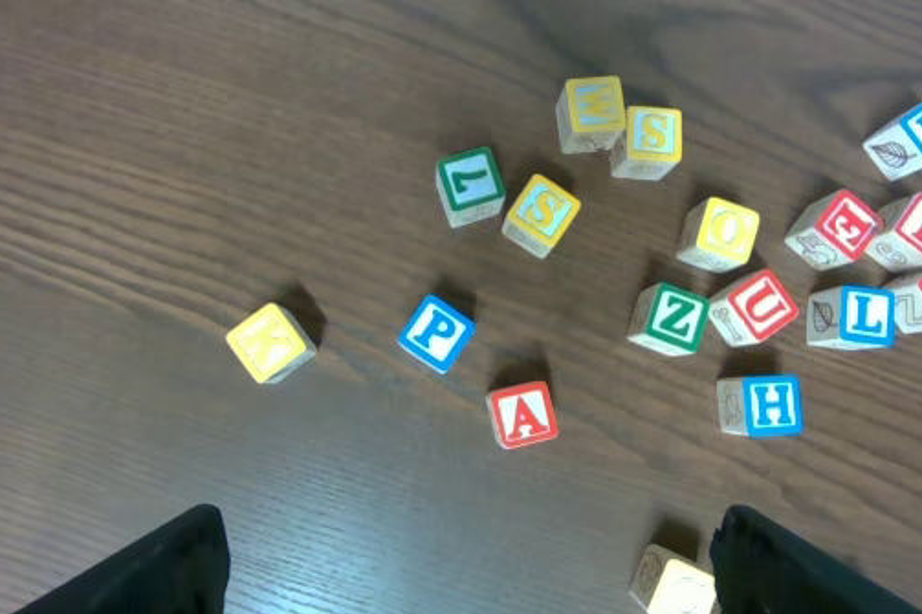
<question>What is the separation between the fingertips and the yellow cube near (541,213), in cm? Format: JSON</question>
<answer>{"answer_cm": 24.2}</answer>
<question>Which way should I jog the tool to line it up with the yellow-topped cube near (591,109), left or right? Format: JSON</question>
<answer>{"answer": "right"}</answer>
<question>Suppose you drive the end effector forward by 20 cm. Would you still come up short of the yellow-topped cube near (591,109)? Format: JSON</question>
<answer>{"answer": true}</answer>
